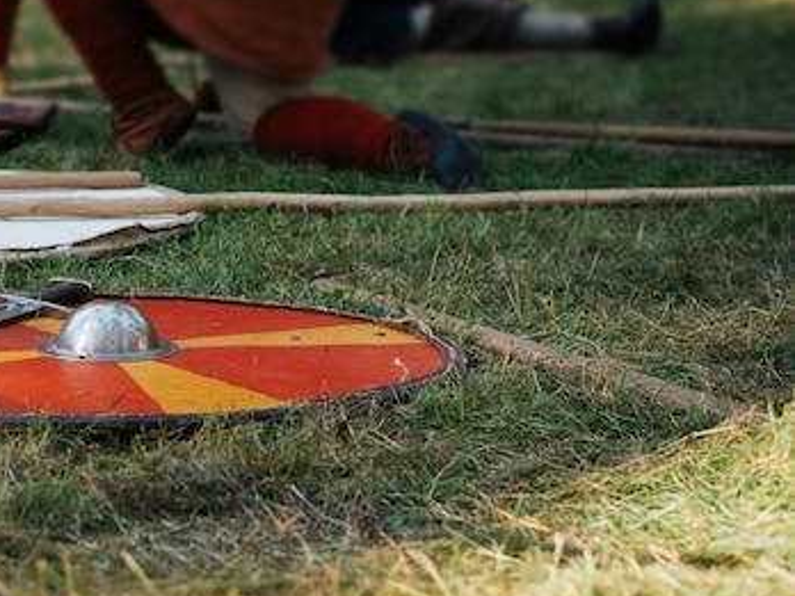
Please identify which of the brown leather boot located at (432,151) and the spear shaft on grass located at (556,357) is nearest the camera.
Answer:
The spear shaft on grass.
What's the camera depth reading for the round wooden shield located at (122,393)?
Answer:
Roughly 286 cm.
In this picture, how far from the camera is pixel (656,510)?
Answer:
Roughly 261 cm.
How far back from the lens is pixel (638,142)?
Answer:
Roughly 467 cm.
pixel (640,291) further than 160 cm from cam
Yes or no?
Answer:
Yes.
